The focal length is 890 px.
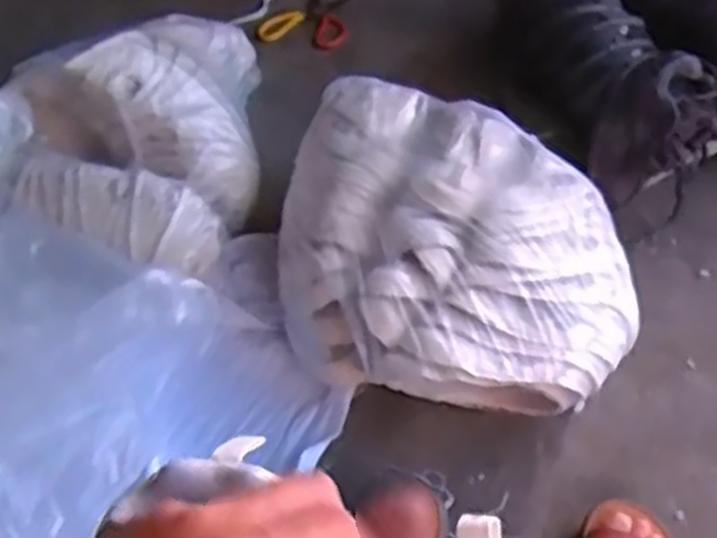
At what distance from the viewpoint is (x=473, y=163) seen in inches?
39.77

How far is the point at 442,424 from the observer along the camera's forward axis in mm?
991

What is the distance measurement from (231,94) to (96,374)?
55.1cm

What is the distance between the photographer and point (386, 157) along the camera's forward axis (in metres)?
1.043

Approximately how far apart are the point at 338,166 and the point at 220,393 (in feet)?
0.994

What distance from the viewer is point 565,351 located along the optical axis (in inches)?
35.31

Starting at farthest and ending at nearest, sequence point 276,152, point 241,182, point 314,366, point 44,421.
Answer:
point 276,152 → point 241,182 → point 314,366 → point 44,421

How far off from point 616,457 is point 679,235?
12.68 inches

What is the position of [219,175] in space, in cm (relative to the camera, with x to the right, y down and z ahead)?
(-17.7, -11.9, 113.8)

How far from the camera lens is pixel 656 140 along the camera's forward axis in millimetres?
1052

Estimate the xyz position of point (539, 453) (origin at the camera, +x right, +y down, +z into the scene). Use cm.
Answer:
(19.6, 20.0, 96.3)

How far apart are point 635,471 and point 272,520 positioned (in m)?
0.711

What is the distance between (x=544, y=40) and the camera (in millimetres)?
1174

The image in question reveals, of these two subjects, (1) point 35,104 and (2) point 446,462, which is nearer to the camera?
(2) point 446,462

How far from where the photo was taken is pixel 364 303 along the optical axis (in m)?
0.930

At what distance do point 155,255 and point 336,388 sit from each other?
275 millimetres

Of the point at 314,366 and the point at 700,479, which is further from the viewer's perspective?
the point at 314,366

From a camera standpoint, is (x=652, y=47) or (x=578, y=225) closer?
(x=578, y=225)

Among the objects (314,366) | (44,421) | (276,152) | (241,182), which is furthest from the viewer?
(276,152)

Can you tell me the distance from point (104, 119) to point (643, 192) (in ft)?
2.338

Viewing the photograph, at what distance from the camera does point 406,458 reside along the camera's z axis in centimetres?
98.6

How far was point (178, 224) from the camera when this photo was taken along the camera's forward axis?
3.548 ft

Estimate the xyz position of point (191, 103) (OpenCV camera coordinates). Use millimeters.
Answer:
(-215, -214, 1156)
